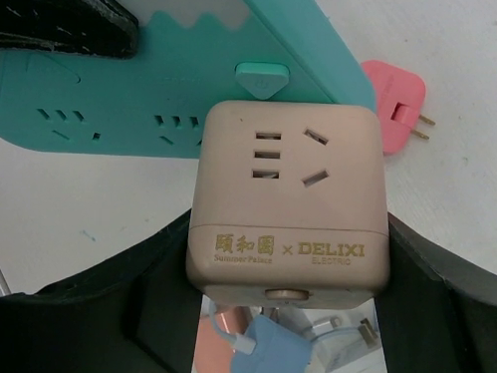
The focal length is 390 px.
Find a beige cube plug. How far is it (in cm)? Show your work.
Pixel: (287, 202)
Endpoints: (286, 303), (294, 103)
Apparent span = √((294 - 286)² + (303 - 103)²) = 200 px
True span ≈ 6.0 cm
Distance from the camera = focal length × true span / apparent span = 390 × 6.0 / 200 = 11.7 cm
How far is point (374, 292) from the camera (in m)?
0.107
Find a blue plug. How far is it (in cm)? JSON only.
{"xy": [270, 361], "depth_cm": 25.9}
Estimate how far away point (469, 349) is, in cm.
6.3
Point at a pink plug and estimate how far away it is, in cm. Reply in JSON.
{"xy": [394, 102], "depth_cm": 29.3}
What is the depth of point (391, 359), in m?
0.112
